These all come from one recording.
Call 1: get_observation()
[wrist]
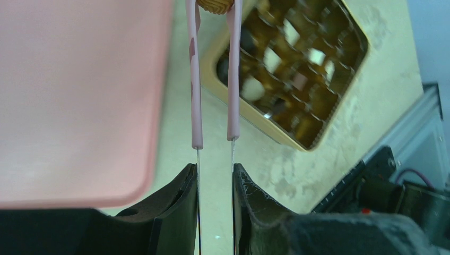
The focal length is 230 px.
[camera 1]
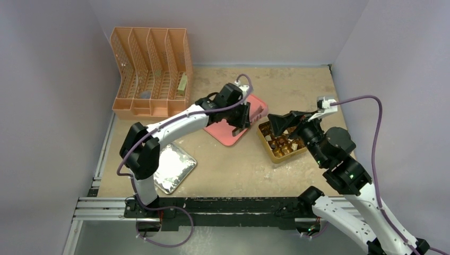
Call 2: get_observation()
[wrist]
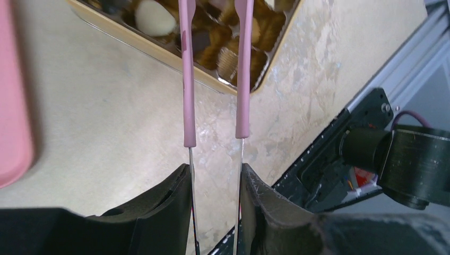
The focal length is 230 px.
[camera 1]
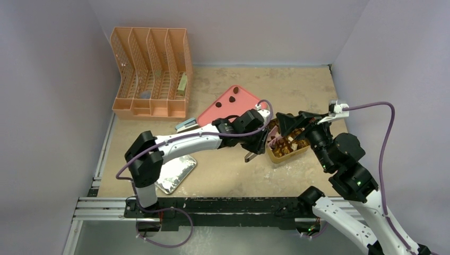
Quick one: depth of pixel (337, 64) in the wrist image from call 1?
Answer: 305 mm
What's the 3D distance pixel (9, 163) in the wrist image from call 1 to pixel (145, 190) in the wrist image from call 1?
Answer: 126 mm
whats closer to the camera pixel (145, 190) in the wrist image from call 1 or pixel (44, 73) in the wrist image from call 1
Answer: pixel (44, 73) in the wrist image from call 1
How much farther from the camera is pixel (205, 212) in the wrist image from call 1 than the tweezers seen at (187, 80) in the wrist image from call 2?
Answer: 182 mm
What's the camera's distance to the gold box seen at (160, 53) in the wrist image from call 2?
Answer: 193 mm
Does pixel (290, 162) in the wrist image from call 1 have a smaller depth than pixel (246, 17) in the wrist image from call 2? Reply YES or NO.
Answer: NO
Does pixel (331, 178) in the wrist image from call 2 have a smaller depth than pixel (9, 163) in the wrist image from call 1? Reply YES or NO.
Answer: NO
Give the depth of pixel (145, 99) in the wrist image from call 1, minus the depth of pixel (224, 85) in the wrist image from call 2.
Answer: 43 mm
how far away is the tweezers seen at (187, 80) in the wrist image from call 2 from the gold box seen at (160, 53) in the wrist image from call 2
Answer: 86 mm
